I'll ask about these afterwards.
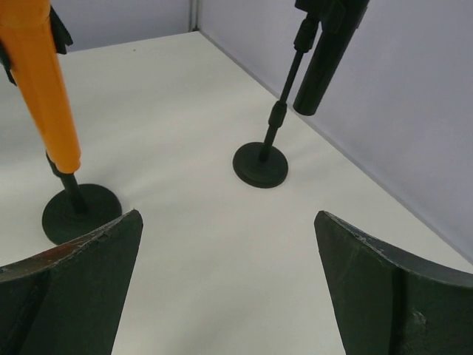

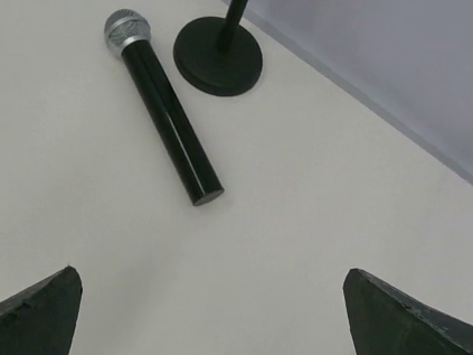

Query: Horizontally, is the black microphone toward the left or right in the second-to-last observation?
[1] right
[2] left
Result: [1]
